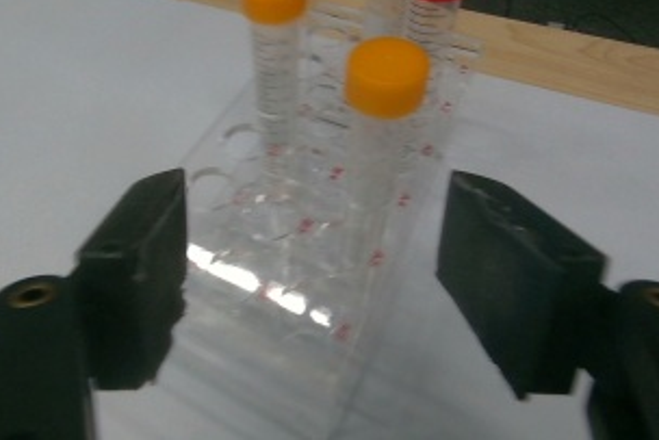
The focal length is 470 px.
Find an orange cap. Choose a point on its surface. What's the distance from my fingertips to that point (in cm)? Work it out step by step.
Where the fingertips would meet: pixel (305, 206), depth ~ 11.2 cm
Orange cap: pixel (389, 61), depth ~ 11.7 cm
Ahead = object depth - fingertip depth = 11.7 - 11.2 = 0.5 cm
Right of the fingertips ~ 2.1 cm
Down from the fingertips ~ -3.6 cm
Straight-line distance = sqrt(ahead**2 + right**2 + down**2) = sqrt(0.5**2 + 2.1**2 + (-3.6)**2) = 4.2 cm
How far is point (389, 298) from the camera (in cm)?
20.6
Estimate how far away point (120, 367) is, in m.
0.073
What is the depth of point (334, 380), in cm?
18.5
